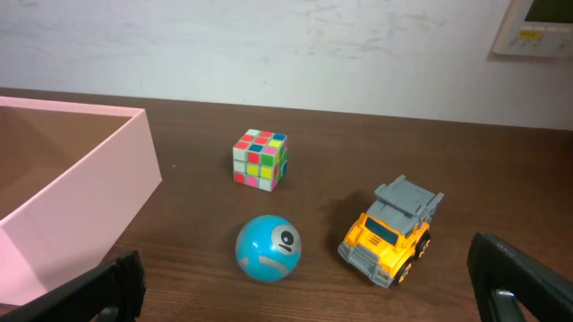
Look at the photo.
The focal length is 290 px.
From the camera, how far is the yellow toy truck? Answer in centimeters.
around 25.2 centimeters
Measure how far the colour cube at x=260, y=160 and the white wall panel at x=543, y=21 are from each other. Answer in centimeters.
around 53.1 centimeters
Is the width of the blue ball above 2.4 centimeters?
yes
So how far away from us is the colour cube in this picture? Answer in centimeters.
around 36.1 centimeters
